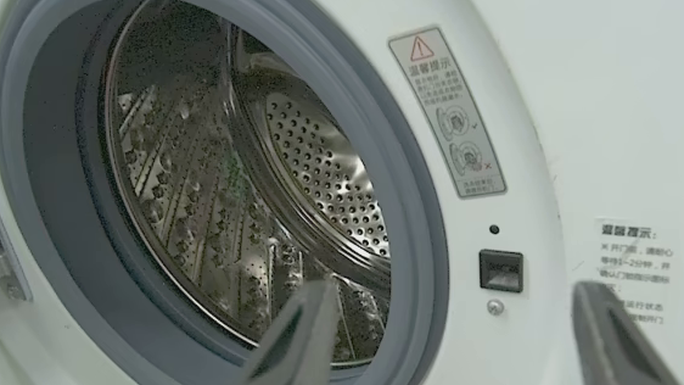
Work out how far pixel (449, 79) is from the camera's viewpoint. 27.9 centimeters.
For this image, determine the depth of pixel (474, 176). 28.9 centimeters.
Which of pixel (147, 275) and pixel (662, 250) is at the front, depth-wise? Pixel (662, 250).
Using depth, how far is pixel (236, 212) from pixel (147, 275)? 20.7 centimeters.
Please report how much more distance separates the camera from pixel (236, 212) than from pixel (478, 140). 47.2 centimeters.
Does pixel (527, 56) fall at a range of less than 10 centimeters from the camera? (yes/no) No.
